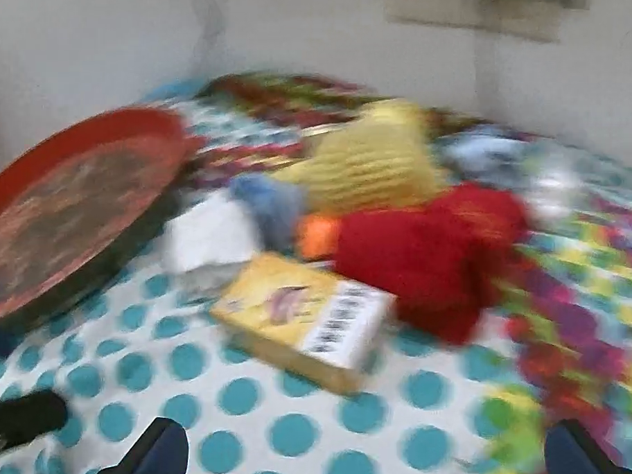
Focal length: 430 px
**Check this for me: is the yellow box at (310, 317) narrower than 3 cm?
1: Yes
2: No**
2: No

**Which is it in the photo: is the yellow knitted toy up or down from the red cloth at (431, 251)?
1: up
2: down**
1: up

**Seen from the wrist camera, is moving the red cloth at (431, 251) toward the yellow box at (310, 317) a move to the right or to the left?
1: right
2: left**
2: left

**can you tell me if the yellow box at (310, 317) is down or up from the yellow knitted toy in the picture?
1: up
2: down**
2: down

